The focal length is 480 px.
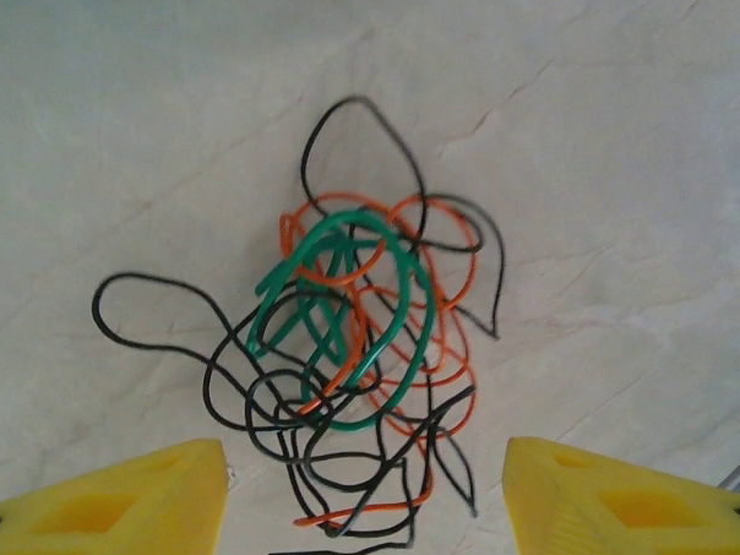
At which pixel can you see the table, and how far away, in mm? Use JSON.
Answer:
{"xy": [613, 157], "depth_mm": 219}

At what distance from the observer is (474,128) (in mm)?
188

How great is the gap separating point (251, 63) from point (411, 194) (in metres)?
0.070

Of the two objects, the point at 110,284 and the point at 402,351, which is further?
the point at 402,351

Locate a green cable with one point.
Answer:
(407, 292)

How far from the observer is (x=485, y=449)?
201 millimetres

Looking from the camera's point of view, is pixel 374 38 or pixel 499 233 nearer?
pixel 374 38

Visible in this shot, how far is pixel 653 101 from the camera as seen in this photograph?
228mm

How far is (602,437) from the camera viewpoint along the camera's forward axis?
0.751 feet

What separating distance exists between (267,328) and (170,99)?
0.254 ft

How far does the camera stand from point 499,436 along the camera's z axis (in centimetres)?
20.3

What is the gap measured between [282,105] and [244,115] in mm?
13

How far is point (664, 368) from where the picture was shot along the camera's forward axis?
0.800 feet

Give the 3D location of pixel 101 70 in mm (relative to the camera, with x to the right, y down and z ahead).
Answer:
(-77, -59, 136)

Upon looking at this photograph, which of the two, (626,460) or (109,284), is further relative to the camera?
(626,460)

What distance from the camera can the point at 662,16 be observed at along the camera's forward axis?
22.6 centimetres

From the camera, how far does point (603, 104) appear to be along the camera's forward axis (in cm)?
21.5

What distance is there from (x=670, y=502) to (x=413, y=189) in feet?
0.432

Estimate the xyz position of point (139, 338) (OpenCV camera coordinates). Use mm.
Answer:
(-71, 19, 145)
